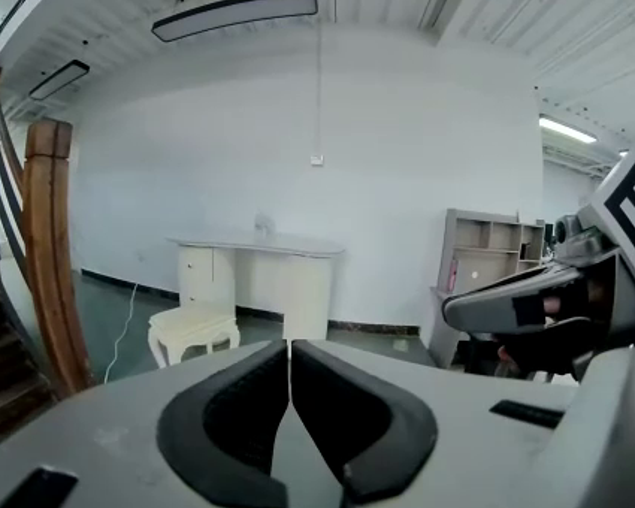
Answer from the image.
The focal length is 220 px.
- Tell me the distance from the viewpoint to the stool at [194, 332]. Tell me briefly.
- 0.87 meters, roughly.
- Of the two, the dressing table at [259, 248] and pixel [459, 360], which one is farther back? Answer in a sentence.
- Pixel [459, 360] is further.
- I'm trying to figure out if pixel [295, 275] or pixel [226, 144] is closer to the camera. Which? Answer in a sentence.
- Pixel [295, 275] is closer to the camera.
